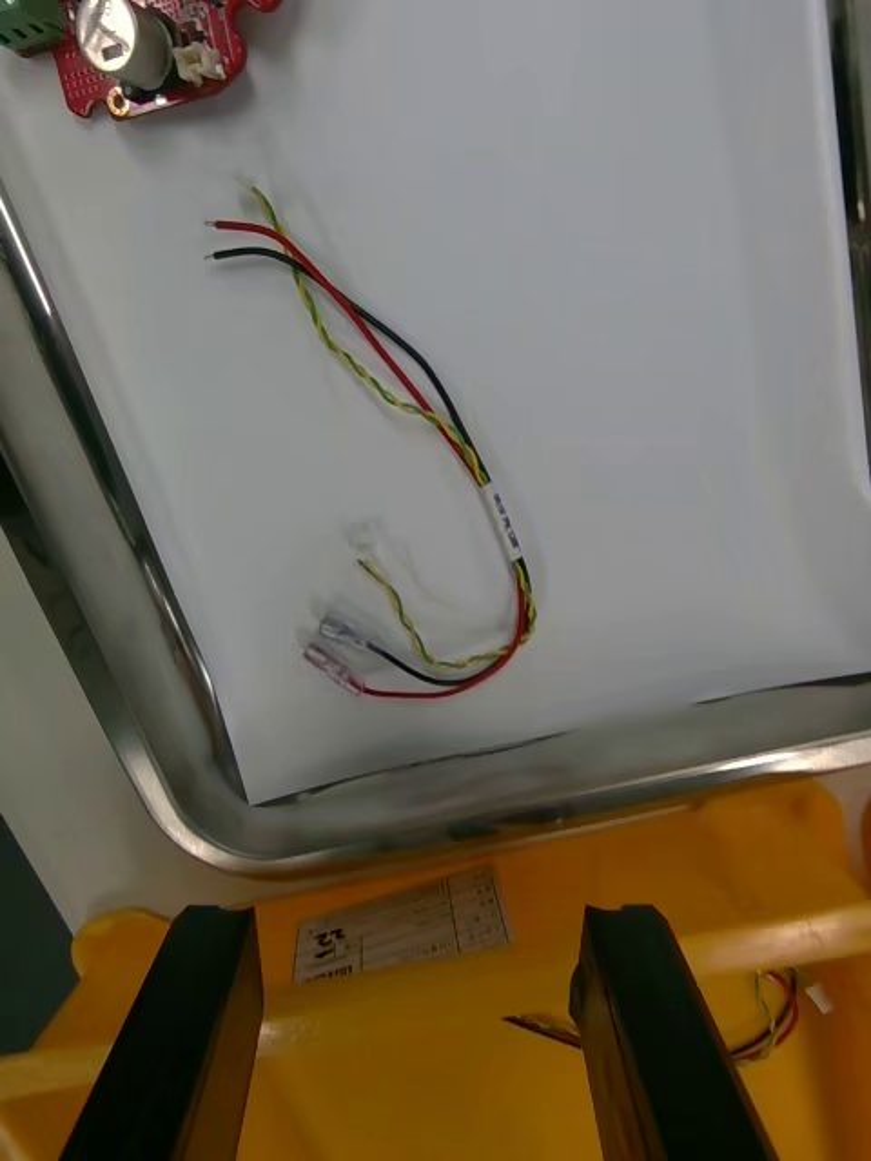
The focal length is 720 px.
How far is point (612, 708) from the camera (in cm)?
22.9
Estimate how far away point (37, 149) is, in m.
0.188
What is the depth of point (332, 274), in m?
0.193
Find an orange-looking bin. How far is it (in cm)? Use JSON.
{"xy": [336, 1074], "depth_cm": 30.4}
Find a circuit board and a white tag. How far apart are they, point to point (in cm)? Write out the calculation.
Circuit board: pixel (80, 86), depth ≈ 17.8 cm
White tag: pixel (463, 913), depth ≈ 23.5 cm
Gap in the image plane ≈ 25.5 cm
Depth gap = 23.5 − 17.8 = 5.7 cm
Total distance = √(gap in the image plane² + depth gap²) = √(25.5² + 5.7²) = 26.1 cm
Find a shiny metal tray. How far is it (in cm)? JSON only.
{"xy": [68, 505], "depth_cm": 20.1}
